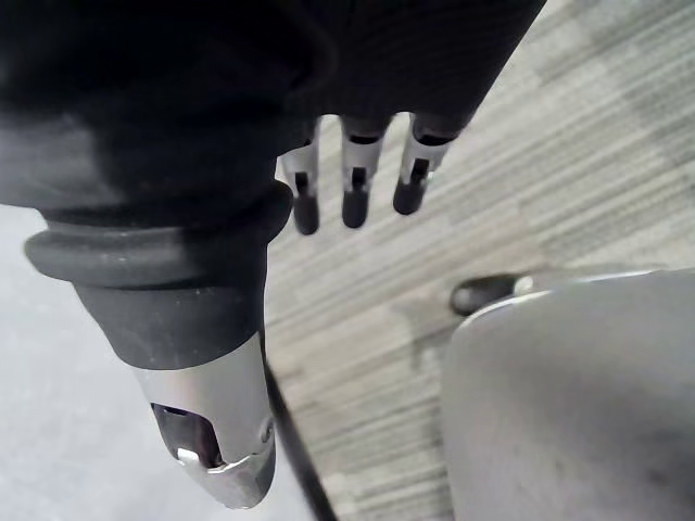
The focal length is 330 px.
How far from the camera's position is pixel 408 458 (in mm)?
570

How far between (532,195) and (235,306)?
22.93 inches

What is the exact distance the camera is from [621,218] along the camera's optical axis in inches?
18.90

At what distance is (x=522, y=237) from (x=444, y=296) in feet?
0.511

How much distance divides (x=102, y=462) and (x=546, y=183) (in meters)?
0.706

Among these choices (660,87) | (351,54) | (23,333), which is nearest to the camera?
(351,54)

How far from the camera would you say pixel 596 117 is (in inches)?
19.57

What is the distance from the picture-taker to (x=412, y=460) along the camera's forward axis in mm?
568

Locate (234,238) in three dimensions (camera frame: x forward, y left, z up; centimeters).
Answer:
(5.7, 1.8, 0.6)

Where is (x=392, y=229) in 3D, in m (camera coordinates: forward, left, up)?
(0.599, -0.101, 0.081)

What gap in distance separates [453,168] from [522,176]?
110 millimetres

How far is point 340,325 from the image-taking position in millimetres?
625

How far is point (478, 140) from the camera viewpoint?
554mm

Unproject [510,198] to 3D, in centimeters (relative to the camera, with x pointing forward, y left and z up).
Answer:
(53.3, -28.4, 12.4)

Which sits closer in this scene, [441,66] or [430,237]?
[441,66]

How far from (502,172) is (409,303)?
0.879 ft

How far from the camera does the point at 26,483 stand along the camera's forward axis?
0.291m

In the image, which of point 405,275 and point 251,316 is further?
point 405,275

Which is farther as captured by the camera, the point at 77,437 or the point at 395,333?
the point at 395,333

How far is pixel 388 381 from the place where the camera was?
0.589 metres

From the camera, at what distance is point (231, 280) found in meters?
0.060

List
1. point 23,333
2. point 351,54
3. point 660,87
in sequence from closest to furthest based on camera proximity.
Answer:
1. point 351,54
2. point 23,333
3. point 660,87

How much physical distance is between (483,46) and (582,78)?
0.617 m
